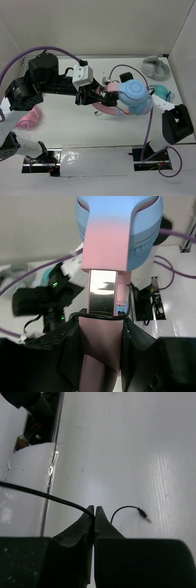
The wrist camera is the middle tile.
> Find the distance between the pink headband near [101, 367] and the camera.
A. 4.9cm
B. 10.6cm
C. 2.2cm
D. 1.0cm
B
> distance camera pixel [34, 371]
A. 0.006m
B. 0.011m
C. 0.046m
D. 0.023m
C
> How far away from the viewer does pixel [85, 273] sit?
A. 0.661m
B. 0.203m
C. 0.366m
C
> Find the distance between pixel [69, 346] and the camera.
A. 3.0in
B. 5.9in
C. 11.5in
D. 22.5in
A
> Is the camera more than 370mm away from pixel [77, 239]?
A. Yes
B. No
A
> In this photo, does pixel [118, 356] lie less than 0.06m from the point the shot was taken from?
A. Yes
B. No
B
